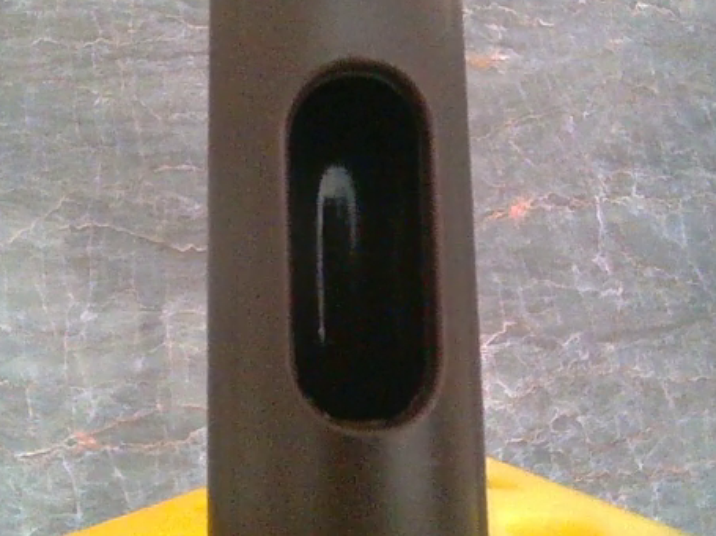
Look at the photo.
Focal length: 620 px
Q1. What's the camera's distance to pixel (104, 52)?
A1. 0.315 m.

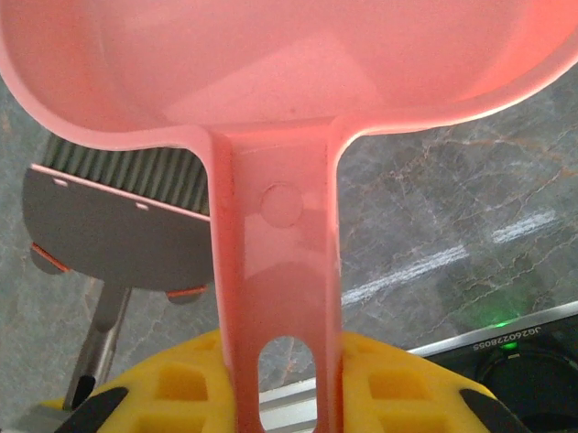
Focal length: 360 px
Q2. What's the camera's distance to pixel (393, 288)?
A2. 0.267 m.

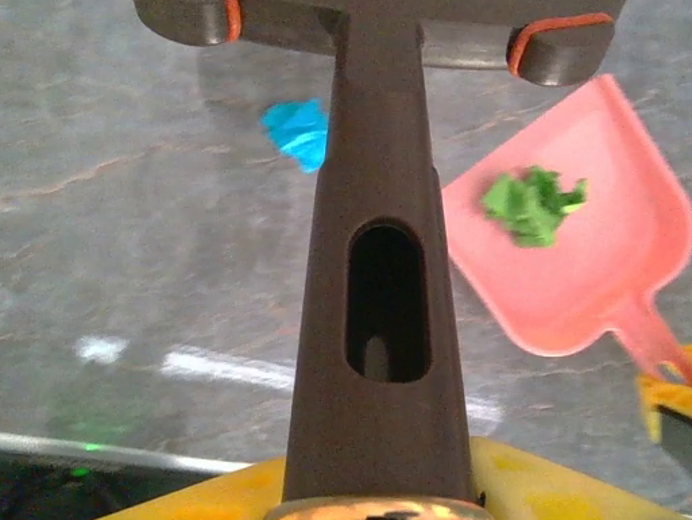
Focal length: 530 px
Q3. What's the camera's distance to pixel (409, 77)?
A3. 0.103 m.

